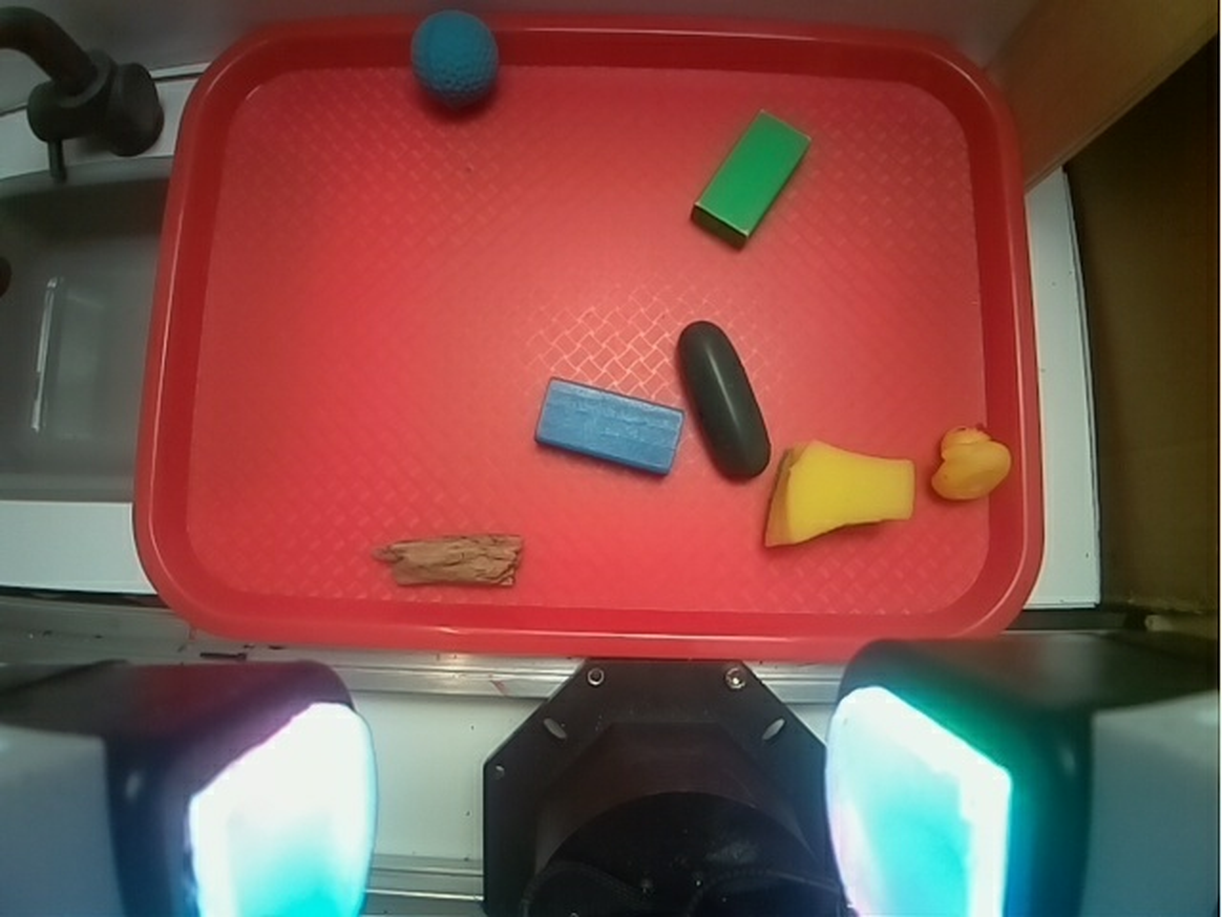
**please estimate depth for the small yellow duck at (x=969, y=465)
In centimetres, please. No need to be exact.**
~27 cm

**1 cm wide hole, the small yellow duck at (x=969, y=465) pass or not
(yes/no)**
no

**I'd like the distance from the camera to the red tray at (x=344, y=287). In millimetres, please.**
~301 mm

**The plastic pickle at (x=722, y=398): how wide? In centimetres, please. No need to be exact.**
~3 cm

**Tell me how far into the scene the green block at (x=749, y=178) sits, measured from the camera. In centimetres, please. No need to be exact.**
~30 cm

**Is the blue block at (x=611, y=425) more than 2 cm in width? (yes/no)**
yes

